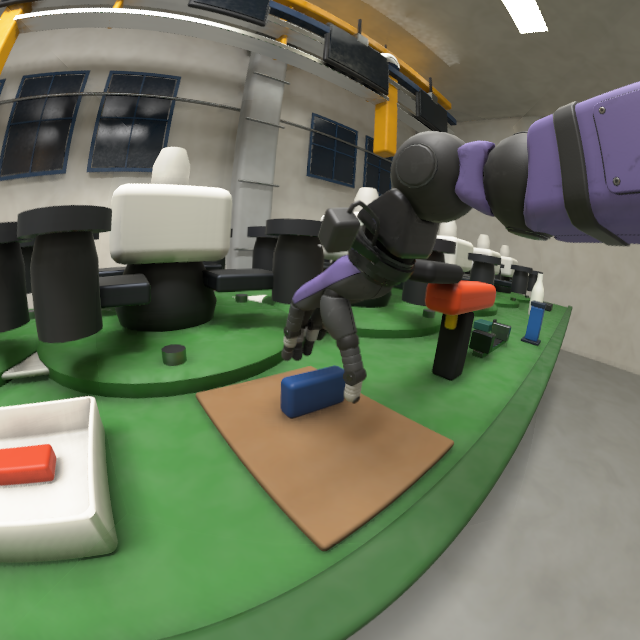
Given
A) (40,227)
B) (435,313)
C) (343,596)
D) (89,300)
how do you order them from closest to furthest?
(343,596) → (40,227) → (89,300) → (435,313)

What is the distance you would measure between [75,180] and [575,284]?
276.25 inches

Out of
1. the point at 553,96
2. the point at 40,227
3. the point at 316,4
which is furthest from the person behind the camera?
the point at 553,96

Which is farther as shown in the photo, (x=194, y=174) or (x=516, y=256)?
(x=516, y=256)

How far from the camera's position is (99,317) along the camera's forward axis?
321mm

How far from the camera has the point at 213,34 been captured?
131.6cm

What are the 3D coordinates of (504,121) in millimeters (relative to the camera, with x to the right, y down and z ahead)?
(3458, -3721, 3636)

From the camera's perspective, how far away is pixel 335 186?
14.114 feet

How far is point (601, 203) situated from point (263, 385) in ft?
1.386

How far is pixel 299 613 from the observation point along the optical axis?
10.3 centimetres

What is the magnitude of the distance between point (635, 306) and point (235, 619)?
5.444 meters

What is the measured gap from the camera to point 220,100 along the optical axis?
9.183 feet

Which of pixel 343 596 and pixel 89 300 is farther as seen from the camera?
pixel 89 300

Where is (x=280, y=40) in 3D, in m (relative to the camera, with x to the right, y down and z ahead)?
(-0.349, -2.473, 1.643)

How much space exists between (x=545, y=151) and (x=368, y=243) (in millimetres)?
153

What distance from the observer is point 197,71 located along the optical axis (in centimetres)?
245.4

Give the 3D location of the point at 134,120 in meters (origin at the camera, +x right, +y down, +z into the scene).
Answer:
(-2.116, -2.276, 2.201)

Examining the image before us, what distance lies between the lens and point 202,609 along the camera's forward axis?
10.4 centimetres

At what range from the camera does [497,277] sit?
6.070ft

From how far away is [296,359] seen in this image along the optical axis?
1.211 feet

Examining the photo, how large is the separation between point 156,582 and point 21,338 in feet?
2.000

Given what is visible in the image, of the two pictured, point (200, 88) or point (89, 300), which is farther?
point (200, 88)

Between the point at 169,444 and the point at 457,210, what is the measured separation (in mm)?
356
